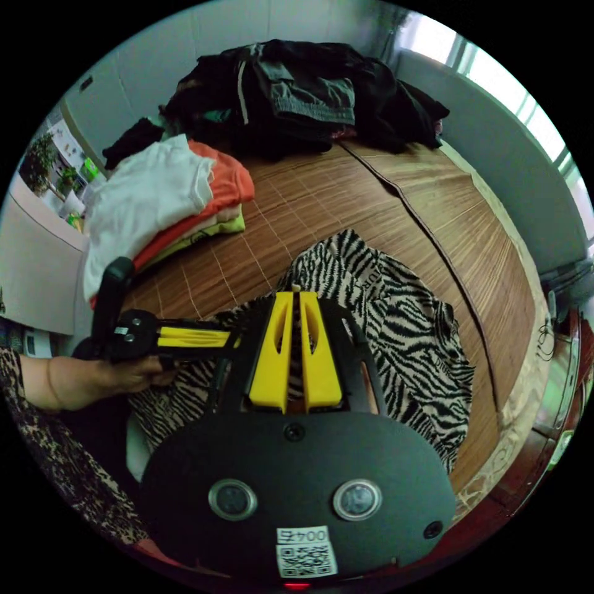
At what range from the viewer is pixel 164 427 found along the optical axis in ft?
0.708

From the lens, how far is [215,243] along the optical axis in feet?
0.975

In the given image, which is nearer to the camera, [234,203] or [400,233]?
[234,203]

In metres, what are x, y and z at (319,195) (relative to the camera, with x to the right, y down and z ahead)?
(0.044, -0.229, 0.329)

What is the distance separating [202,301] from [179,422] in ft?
0.754

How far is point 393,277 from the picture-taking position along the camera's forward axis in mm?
294

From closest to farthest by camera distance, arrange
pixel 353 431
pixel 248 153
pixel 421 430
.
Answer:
pixel 353 431, pixel 421 430, pixel 248 153

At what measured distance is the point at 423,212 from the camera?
0.334 metres

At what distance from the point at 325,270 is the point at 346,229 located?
11.7 centimetres

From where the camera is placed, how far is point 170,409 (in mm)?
226

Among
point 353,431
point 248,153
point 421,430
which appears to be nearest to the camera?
point 353,431

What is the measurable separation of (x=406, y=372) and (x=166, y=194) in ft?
1.704

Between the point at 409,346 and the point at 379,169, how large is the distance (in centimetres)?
44.7

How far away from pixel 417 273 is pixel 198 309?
0.420m

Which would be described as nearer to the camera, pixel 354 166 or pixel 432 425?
pixel 432 425

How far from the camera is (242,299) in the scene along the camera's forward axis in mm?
276

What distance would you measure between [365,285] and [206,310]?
272 millimetres

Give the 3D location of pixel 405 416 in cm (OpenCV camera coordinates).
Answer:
(19.3, 20.4, 23.7)

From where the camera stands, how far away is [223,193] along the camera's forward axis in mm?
240

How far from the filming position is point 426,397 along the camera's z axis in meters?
0.247

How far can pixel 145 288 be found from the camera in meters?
0.273

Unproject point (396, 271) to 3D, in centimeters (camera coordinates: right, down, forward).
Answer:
(18.4, -5.9, 29.1)
